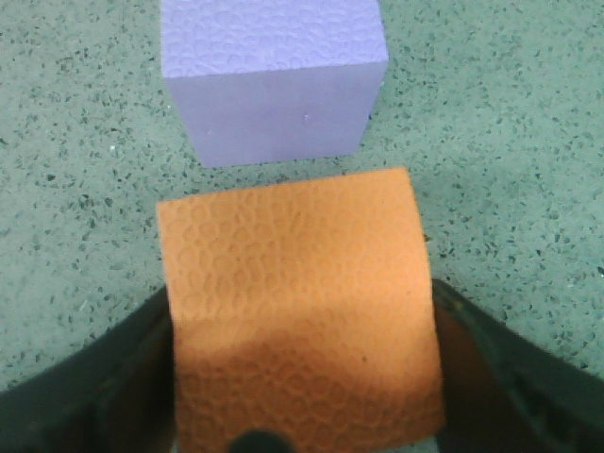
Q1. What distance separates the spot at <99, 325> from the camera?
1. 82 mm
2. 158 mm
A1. 2

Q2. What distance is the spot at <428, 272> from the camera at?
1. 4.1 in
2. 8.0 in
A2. 1

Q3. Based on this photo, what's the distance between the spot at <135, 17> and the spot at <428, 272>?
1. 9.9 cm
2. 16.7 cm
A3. 2

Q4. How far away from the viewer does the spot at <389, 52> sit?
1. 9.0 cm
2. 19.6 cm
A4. 2

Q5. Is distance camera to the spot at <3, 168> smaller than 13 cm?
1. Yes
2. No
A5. 2

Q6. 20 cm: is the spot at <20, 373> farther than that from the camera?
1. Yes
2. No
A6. 2

